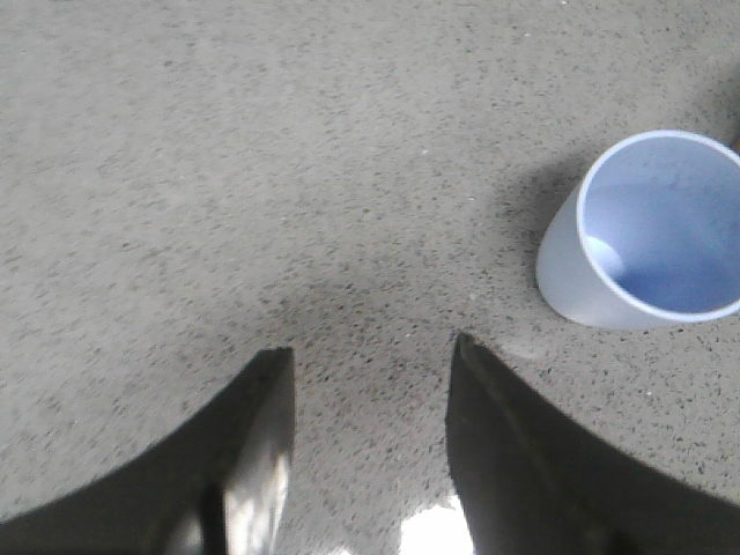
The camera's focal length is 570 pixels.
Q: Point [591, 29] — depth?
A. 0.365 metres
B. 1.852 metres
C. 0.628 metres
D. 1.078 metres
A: A
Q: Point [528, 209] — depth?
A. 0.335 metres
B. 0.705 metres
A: A
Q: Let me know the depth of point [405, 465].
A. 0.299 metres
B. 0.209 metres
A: A
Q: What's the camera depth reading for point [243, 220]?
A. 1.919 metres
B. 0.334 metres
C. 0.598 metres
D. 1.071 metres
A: B
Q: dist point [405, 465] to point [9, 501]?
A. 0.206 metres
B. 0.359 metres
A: A
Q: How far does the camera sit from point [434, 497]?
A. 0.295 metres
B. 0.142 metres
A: A
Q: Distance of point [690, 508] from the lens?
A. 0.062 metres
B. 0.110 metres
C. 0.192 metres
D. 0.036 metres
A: A
